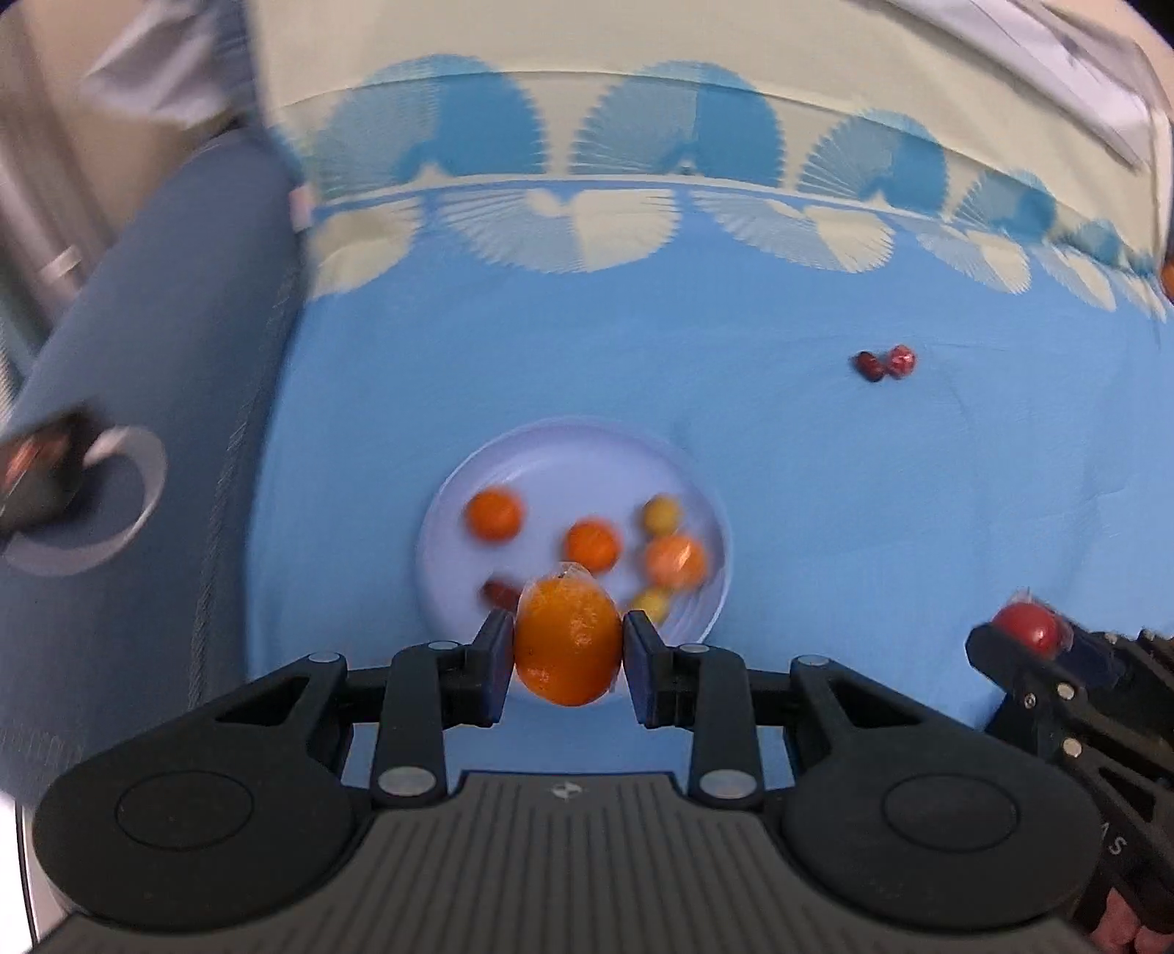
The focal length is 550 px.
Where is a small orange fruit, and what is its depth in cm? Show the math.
Location: (495, 514)
Edge pixels: (468, 528), (521, 502)
Size in pixels = √((521 - 468)² + (528 - 502)²) = 59 px
Actual size ≈ 4.0 cm
Depth = focal length × actual size / size in pixels = 550 × 4.0 / 59 = 37.3 cm
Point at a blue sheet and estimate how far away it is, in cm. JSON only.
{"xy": [890, 511], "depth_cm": 38.7}
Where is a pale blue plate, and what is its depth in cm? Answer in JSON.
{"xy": [572, 468], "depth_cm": 39.8}
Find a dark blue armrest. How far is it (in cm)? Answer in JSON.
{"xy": [173, 339], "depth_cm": 31.1}
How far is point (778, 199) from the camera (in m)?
0.611
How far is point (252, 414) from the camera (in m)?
0.397
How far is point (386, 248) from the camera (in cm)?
56.0
